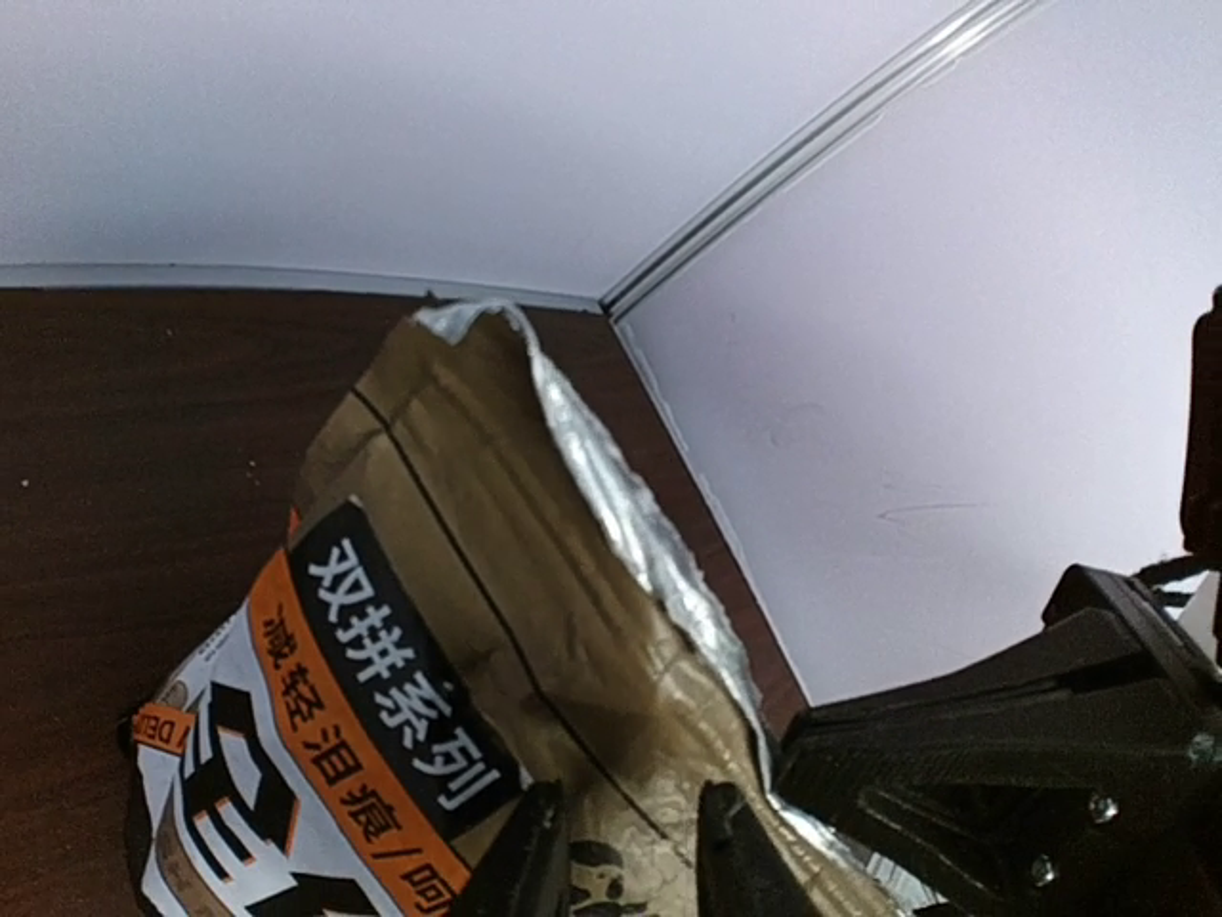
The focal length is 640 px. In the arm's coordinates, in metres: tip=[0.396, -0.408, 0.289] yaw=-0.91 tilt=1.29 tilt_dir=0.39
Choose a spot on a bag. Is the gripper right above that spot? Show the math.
Bag: pixel (482, 619)
Spot straight below the gripper: (633, 811)
Offset right in the picture ≈ -0.032 m
Offset up in the picture ≈ 0.022 m
Picture right, in the arm's axes = (cos(yaw), sin(yaw)) = (cos(-0.91), sin(-0.91)) = (0.614, -0.790)
Picture up, in the arm's axes = (-sin(yaw), cos(yaw)) = (0.790, 0.614)
Move = offset right * picture right + offset up * picture up = -0.032 * (0.614, -0.790) + 0.022 * (0.790, 0.614) = (-0.002, 0.039) m
Goal = tip + move = (0.396, -0.408) + (-0.002, 0.039) = (0.394, -0.369) m
Distance to move = sqrt((-0.002)^2 + 0.039^2) = 0.039 m
Lined up (within 0.02 m)? 0.039 >= 0.02, so no
